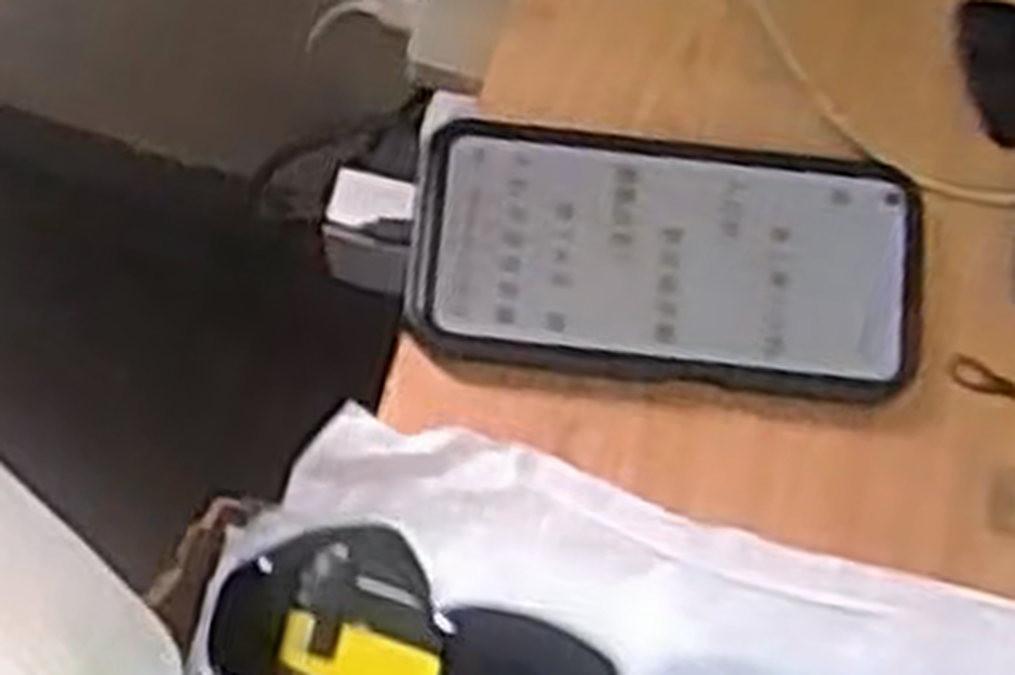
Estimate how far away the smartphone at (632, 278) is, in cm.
57.8
